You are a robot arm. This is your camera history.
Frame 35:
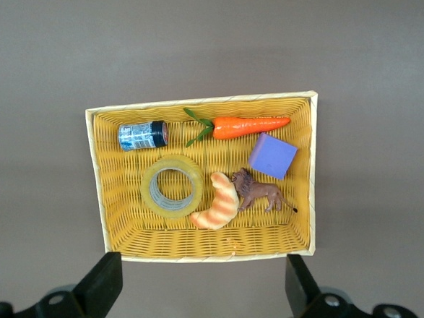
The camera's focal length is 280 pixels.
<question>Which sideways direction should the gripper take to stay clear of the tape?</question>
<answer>right</answer>
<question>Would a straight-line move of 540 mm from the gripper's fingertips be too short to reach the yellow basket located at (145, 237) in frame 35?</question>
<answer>No</answer>
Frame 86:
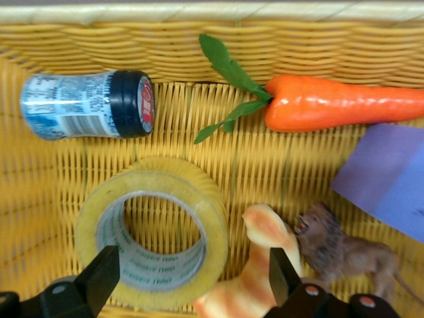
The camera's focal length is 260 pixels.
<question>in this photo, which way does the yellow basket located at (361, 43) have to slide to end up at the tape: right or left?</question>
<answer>left</answer>
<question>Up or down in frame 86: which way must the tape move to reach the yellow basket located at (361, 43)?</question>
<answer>up</answer>
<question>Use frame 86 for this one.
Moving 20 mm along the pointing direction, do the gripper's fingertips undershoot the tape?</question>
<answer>Yes</answer>
